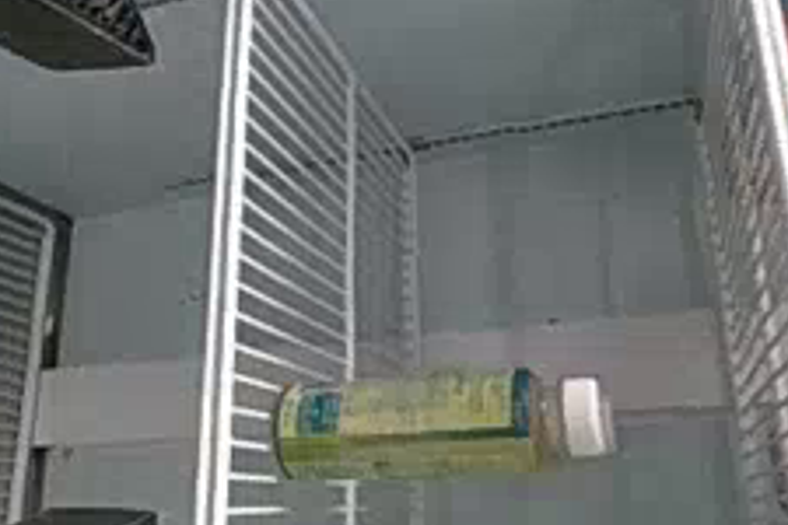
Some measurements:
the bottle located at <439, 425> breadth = 56 millimetres
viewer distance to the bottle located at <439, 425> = 416 millimetres
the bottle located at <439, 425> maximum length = 192 millimetres
